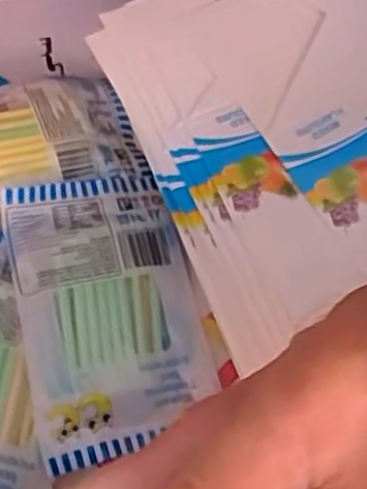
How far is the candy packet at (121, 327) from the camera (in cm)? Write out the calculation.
Edges: (89, 178), (135, 452)
Actual size ≈ 10.3 cm
Size in the image = √((135 - 89)² + (452 - 178)²) = 278 px
Focal length ≈ 750 px
Distance from the camera = focal length · actual size / size in the image = 750 · 10.3 / 278 = 27.8 cm
